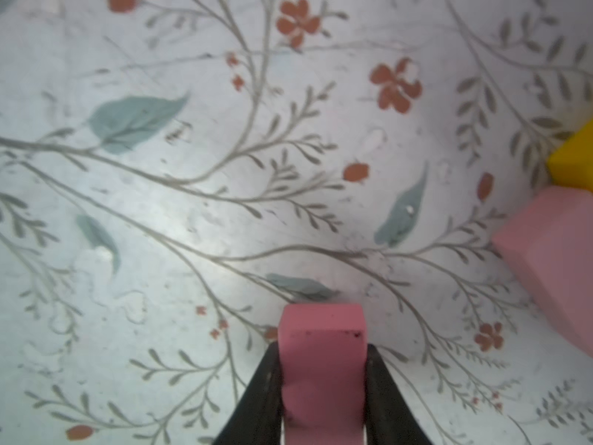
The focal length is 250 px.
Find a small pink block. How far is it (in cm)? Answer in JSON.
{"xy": [322, 331], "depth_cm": 7.6}
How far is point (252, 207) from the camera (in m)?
0.087
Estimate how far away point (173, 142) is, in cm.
8.1
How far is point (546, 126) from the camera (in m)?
0.090
